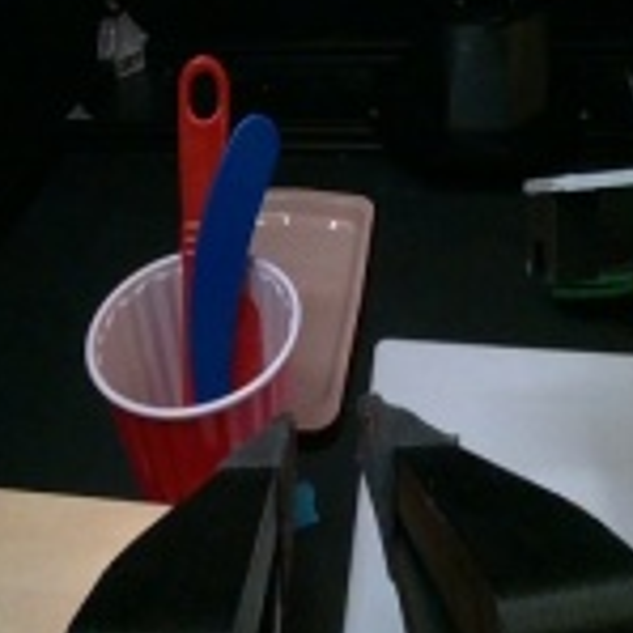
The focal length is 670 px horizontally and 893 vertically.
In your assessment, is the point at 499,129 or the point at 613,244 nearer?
the point at 613,244

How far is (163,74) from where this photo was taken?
73.3 cm

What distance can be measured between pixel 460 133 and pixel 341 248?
0.465 ft

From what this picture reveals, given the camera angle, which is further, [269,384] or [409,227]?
[409,227]

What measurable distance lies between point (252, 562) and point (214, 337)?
0.778 feet

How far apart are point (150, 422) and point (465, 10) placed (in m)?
0.421

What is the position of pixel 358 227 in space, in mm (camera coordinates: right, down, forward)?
(33, -52, 517)

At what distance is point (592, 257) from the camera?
210 millimetres

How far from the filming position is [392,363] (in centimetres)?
41.9

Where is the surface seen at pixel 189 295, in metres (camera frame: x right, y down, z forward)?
(-0.062, -0.008, 0.322)

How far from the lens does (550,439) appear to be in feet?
1.209

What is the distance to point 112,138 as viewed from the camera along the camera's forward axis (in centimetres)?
65.5

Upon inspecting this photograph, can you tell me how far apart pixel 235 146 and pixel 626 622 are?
25.8cm

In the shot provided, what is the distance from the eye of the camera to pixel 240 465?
0.376ft

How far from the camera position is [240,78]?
72.7cm

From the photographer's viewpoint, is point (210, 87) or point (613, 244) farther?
point (210, 87)

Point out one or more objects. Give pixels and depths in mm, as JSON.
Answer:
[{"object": "red cup", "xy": [172, 452], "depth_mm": 268}]

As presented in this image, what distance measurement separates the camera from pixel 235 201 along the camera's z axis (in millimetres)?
308
